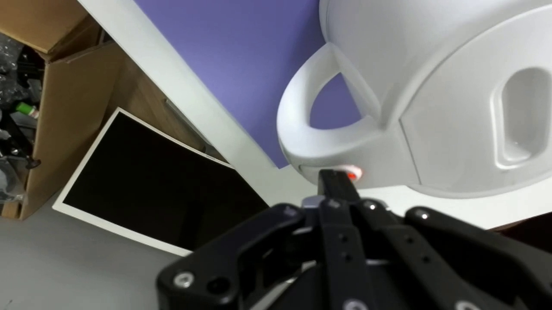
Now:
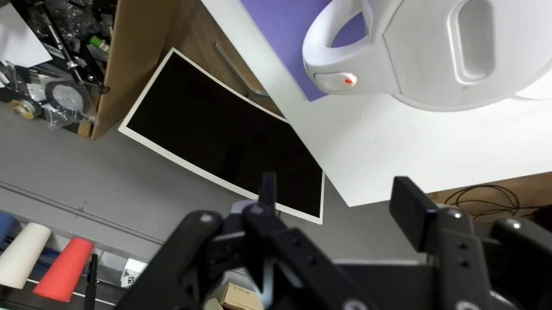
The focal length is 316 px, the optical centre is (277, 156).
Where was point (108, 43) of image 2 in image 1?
[38, 109]
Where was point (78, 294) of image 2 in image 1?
out of view
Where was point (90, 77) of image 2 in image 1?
[15, 151]
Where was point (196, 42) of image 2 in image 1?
[144, 100]
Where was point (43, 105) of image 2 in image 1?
out of view
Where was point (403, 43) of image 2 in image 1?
[428, 127]
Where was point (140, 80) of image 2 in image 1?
[80, 146]
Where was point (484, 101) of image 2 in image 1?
[525, 187]
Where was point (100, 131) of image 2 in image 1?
[30, 209]
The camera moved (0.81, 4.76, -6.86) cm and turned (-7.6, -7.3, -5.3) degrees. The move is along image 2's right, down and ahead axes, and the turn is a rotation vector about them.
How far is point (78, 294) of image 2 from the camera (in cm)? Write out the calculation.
Match in image 1: out of view, so can't triangulate
Depth ≈ 114.8 cm
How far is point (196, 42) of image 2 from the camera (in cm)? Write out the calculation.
Match in image 1: (144, 100)
Lens distortion: small
Without the rotation = (144, 100) rotated by (7.6, 7.3, 5.3) degrees = (193, 49)
Parallax in y = 49 − 42 = 7 px, too small to triangulate
Depth ≈ 122.6 cm
